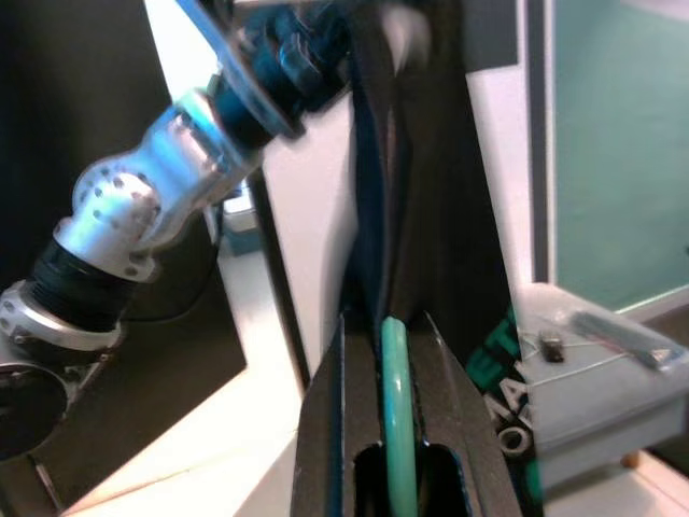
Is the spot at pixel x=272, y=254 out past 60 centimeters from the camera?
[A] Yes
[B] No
[A]
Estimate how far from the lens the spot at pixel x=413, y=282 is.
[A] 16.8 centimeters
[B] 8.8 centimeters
[B]
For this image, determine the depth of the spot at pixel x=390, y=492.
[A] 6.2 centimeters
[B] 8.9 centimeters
[A]
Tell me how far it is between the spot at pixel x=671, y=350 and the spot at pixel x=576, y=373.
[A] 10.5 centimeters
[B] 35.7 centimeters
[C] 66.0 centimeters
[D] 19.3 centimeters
[D]
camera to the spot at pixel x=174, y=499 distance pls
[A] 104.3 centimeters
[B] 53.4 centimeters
[A]
